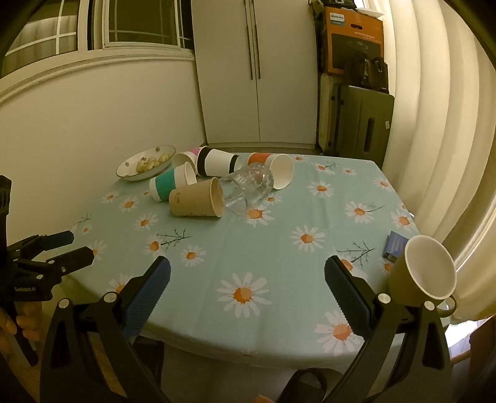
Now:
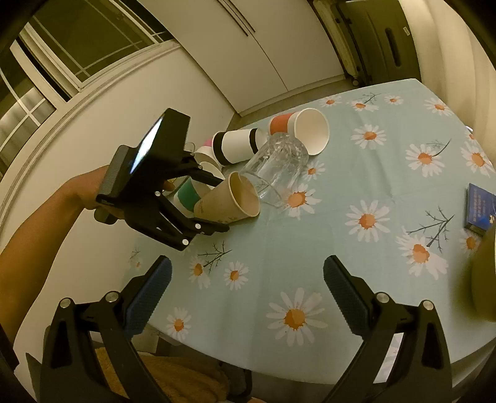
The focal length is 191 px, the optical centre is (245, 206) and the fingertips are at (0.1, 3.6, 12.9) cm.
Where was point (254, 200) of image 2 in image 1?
[220, 205]
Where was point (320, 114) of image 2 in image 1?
[291, 162]
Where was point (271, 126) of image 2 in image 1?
[251, 157]
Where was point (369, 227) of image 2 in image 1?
[308, 242]
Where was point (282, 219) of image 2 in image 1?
[241, 224]
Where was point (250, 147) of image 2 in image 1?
[228, 167]
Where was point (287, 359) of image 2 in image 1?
[234, 328]
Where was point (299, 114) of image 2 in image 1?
[278, 155]
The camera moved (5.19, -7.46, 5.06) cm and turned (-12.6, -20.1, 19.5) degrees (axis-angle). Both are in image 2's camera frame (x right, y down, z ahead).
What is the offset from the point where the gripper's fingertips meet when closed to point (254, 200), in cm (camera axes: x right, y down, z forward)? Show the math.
In image 1: (220, 205)
Lens distortion: small
Without the rotation = (220, 205) rotated by (12.6, 20.1, -19.5) degrees = (281, 159)
Shift in y = 159 - 200 = -41 px
Pixels from centre = 159 - 206 = -47 px
Depth = (focal length * move down - pixels from centre * move ahead) / shift = (191 * (-7.46) - (-47) * 5.06) / (-41) = (-1424.86 - (-237.82)) / (-41) = -1187.04 / (-41) = 29.0 cm
Right of the camera = (x - centre x) * depth / focal length = (254 - 245) * 29.0 / 191 = 1.4 cm
Down from the camera = (y - centre y) * depth / focal length = (200 - 206) * 29.0 / 191 = -0.9 cm
From the fingertips = (right, down, depth) - fingertips = (1.4, -0.9, 29.0) - (0.1, 3.6, 12.9) = (1.3, -4.5, 16.1) cm
Between the fingers? no
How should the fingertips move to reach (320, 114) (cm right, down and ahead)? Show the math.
In image 1: (291, 162)
Lens distortion: too large to triangulate
Estimated depth ~ 25.3 cm
Right of the camera ~ 11.6 cm
Down from the camera ~ -14.2 cm
From the fingertips = (right, down, depth) - fingertips = (11.6, -14.2, 25.3) - (0.1, 3.6, 12.9) = (11.5, -17.8, 12.4) cm
Between the fingers? no
